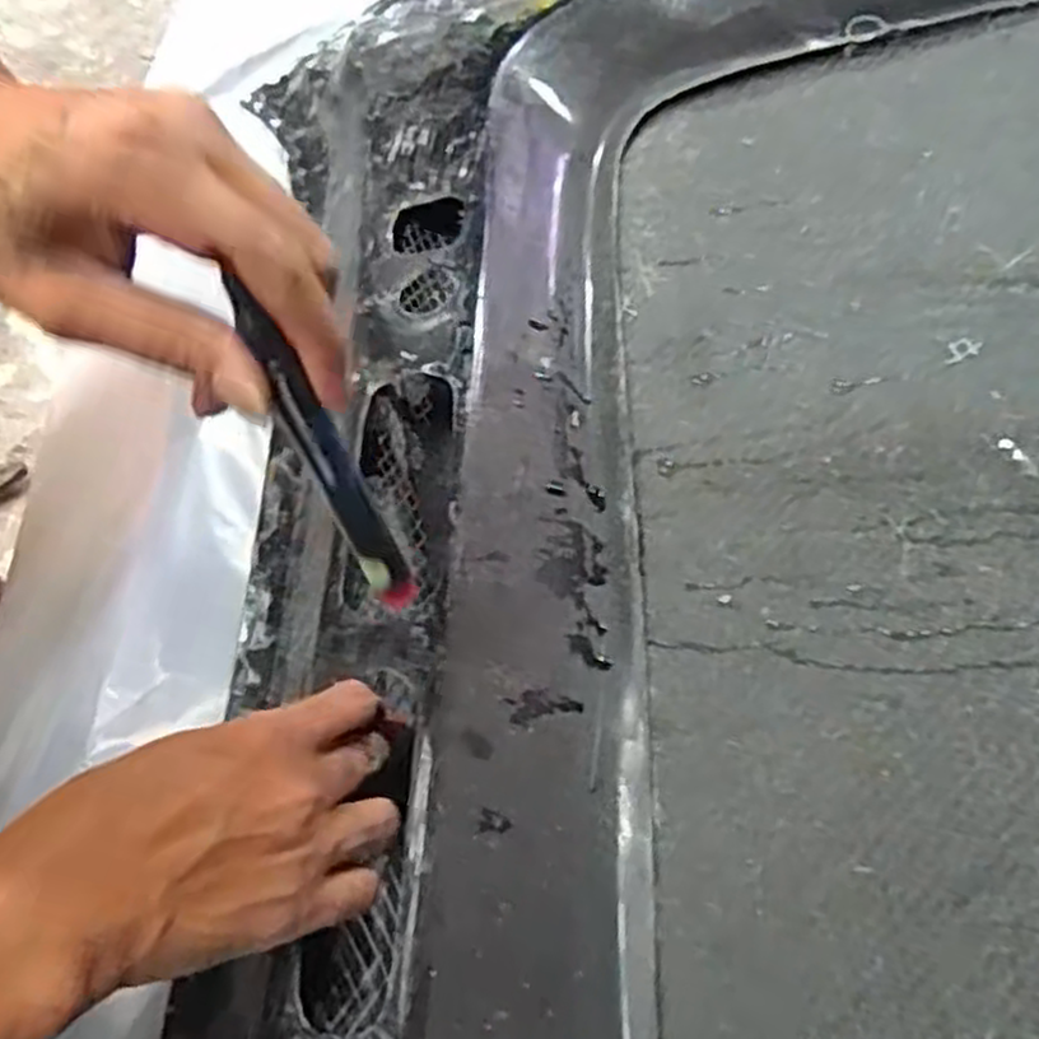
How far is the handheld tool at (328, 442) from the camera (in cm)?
29.0
